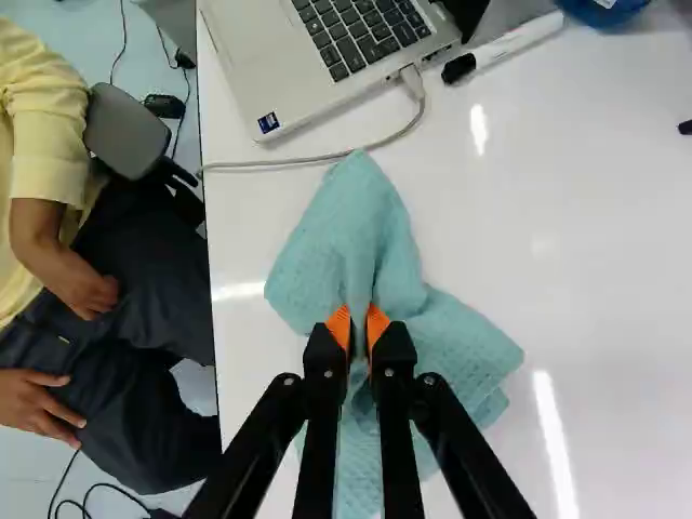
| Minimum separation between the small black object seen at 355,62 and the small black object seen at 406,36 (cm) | 4 |
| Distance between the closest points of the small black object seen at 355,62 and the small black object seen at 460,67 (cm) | 7 |
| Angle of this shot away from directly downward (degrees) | 14 |
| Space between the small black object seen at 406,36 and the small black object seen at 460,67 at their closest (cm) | 4 |
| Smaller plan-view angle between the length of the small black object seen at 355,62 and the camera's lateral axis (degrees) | 68 |
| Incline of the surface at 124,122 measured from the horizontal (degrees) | 1 |
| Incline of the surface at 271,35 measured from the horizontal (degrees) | 1 |
